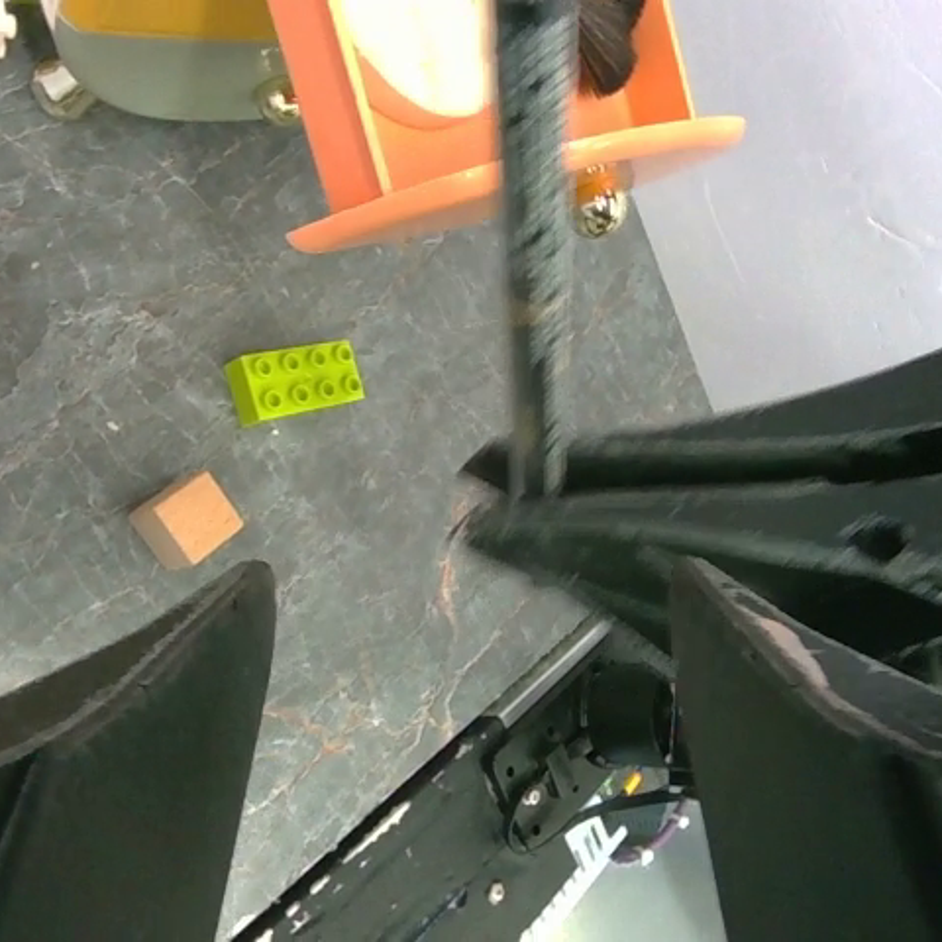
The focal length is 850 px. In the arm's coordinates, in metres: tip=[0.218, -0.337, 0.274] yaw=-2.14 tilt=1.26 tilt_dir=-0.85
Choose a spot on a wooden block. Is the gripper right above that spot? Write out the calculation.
Wooden block: pixel (187, 521)
Going straight down, the gripper lands at: (40, 655)
Gap right in the image: about 0.042 m
Gap up in the image: about 0.055 m
Image right, in the arm's axes = (cos(yaw), sin(yaw)) = (cos(-2.14), sin(-2.14)) = (-0.539, -0.842)
Image up, in the arm's axes = (-sin(yaw), cos(yaw)) = (0.842, -0.539)
Move = gap right * image right + gap up * image up = 0.042 * (-0.539, -0.842) + 0.055 * (0.842, -0.539) = (0.024, -0.065) m
Goal = tip + move = (0.218, -0.337) + (0.024, -0.065) = (0.242, -0.402) m
Length of the move = sqrt(0.024^2 + (-0.065)^2) = 0.069 m
Lined up (within 0.02 m)? 0.069 >= 0.02, so no
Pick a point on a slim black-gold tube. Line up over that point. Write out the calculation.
Slim black-gold tube: pixel (532, 128)
Going straight down, the gripper lands at: (40, 655)
Gap right in the image: about -0.027 m (measured in the arm's xy plane; from this camera angle, the point appears right of the landing spot)
Gap up in the image: about 0.053 m
Image right, in the arm's axes = (cos(yaw), sin(yaw)) = (cos(-2.14), sin(-2.14)) = (-0.539, -0.842)
Image up, in the arm's axes = (-sin(yaw), cos(yaw)) = (0.842, -0.539)
Move = gap right * image right + gap up * image up = -0.027 * (-0.539, -0.842) + 0.053 * (0.842, -0.539) = (0.059, -0.006) m
Goal = tip + move = (0.218, -0.337) + (0.059, -0.006) = (0.277, -0.343) m
Length of the move = sqrt(0.059^2 + (-0.006)^2) = 0.059 m
Lined up before moving (within 0.02 m)? 0.059 >= 0.02, so no
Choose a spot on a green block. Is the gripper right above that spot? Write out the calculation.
Green block: pixel (291, 381)
Going straight down, the gripper lands at: (40, 655)
Gap right in the image: about 0.091 m
Gap up in the image: about 0.133 m
Image right, in the arm's axes = (cos(yaw), sin(yaw)) = (cos(-2.14), sin(-2.14)) = (-0.539, -0.842)
Image up, in the arm's axes = (-sin(yaw), cos(yaw)) = (0.842, -0.539)
Move = gap right * image right + gap up * image up = 0.091 * (-0.539, -0.842) + 0.133 * (0.842, -0.539) = (0.063, -0.148) m
Goal = tip + move = (0.218, -0.337) + (0.063, -0.148) = (0.281, -0.485) m
Length of the move = sqrt(0.063^2 + (-0.148)^2) = 0.161 m
Lined up (within 0.02 m)? 0.161 >= 0.02, so no
